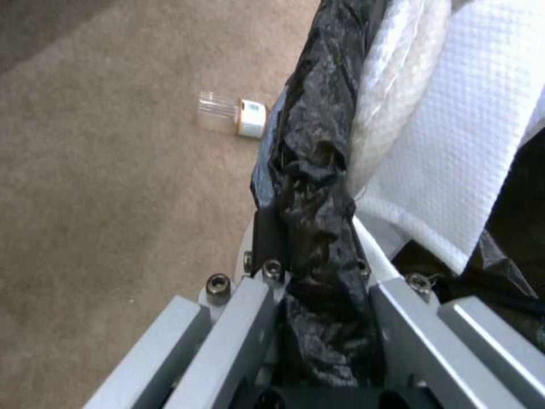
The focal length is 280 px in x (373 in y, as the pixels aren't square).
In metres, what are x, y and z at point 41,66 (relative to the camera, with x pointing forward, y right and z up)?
(0.480, -0.404, 0.180)

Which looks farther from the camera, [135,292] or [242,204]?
[242,204]

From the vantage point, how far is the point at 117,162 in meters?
0.464

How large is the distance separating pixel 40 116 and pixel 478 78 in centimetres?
57.8

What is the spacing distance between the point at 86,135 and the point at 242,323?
50.6 centimetres

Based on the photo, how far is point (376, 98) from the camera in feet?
0.394

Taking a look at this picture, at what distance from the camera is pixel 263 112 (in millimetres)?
537

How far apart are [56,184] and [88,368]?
0.215m

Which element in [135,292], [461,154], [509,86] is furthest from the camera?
[135,292]

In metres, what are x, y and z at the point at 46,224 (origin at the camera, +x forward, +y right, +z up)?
(0.397, -0.326, -0.023)

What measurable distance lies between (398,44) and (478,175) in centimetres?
7.6

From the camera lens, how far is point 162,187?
0.474m

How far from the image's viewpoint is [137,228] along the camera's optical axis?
43.6 centimetres

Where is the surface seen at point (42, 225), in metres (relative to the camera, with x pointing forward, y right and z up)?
(0.394, -0.330, -0.024)

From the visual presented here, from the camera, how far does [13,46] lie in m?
0.477

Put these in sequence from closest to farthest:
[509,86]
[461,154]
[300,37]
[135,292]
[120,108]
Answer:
[509,86] → [461,154] → [135,292] → [120,108] → [300,37]

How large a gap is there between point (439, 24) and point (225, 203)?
1.367 feet

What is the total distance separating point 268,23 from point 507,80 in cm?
67.6

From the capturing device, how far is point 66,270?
1.261ft

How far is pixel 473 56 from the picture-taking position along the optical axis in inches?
5.32

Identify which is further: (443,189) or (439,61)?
(443,189)

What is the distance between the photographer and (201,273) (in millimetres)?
445
